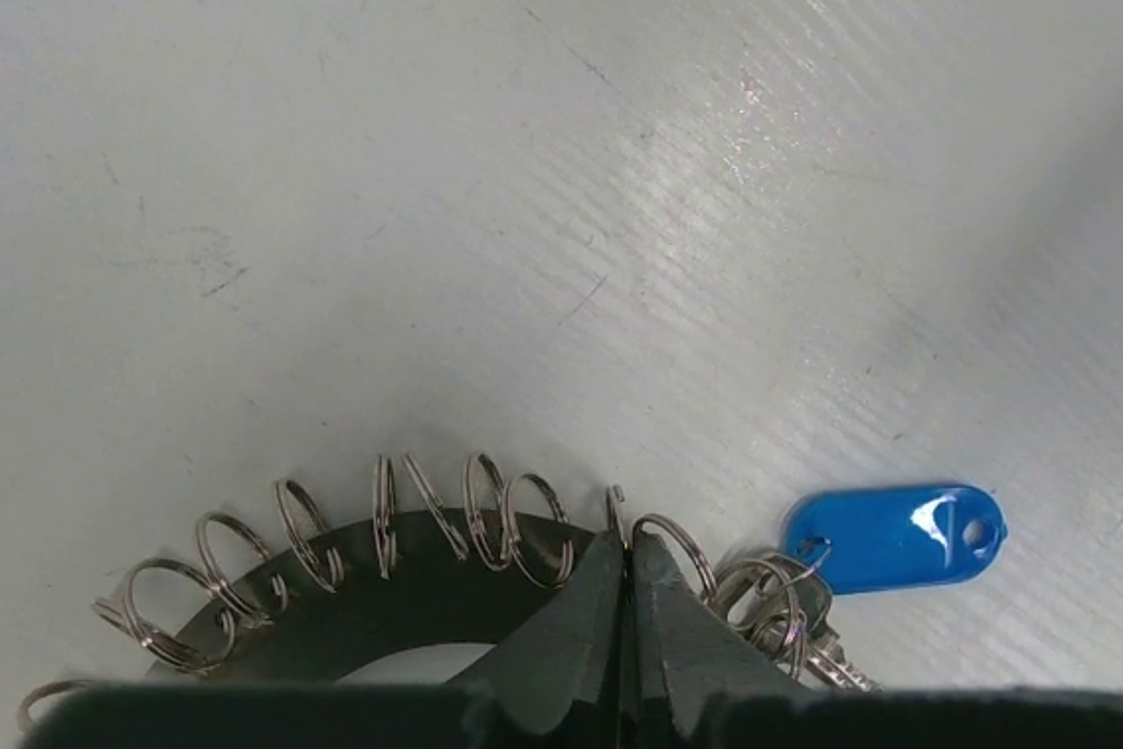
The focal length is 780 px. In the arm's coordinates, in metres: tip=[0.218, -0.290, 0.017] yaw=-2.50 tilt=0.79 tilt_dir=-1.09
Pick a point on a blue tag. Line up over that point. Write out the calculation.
Blue tag: pixel (906, 536)
Spot straight below the gripper: (624, 542)
Gap right in the image ≈ 0.059 m
Gap up in the image ≈ -0.001 m
Image right, in the arm's axes = (cos(yaw), sin(yaw)) = (cos(-2.50), sin(-2.50)) = (-0.801, -0.598)
Image up, in the arm's axes = (-sin(yaw), cos(yaw)) = (0.598, -0.801)
Move = gap right × image right + gap up × image up = 0.059 × (-0.801, -0.598) + (-0.001) × (0.598, -0.801) = (-0.048, -0.034) m
Goal = tip + move = (0.218, -0.290) + (-0.048, -0.034) = (0.170, -0.324) m
Length of the move = √((-0.048)² + (-0.034)²) = 0.059 m
Already lined up (within 0.02 m)? 0.059 ≥ 0.02, so no
